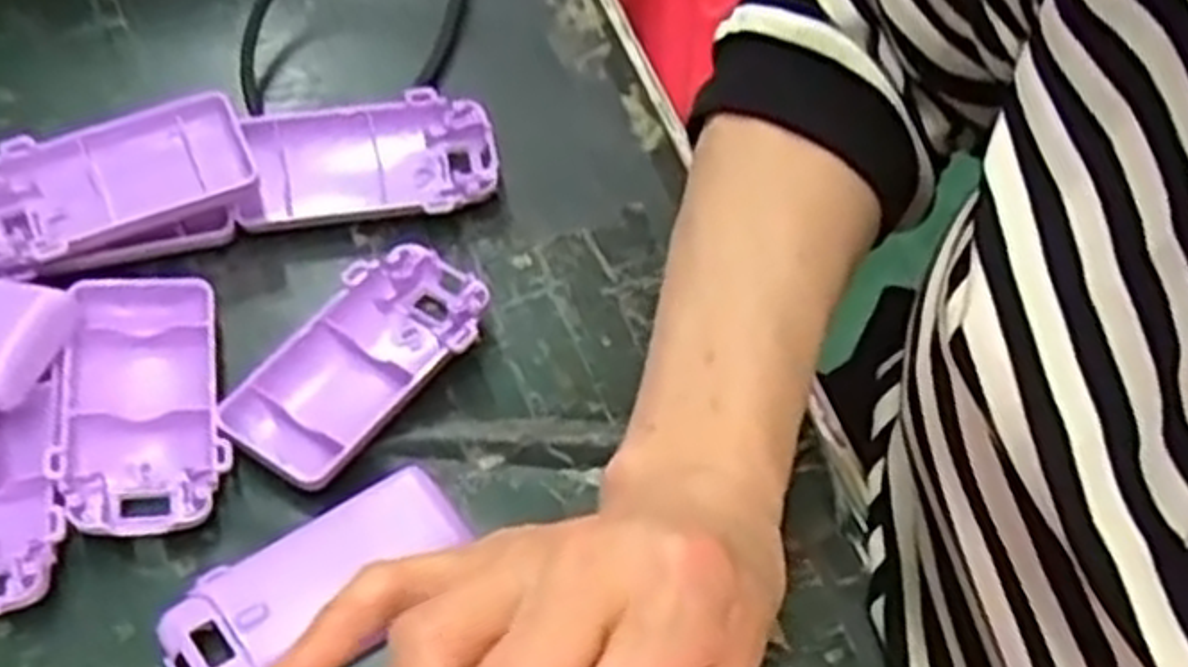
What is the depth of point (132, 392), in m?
0.369
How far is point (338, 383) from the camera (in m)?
0.384
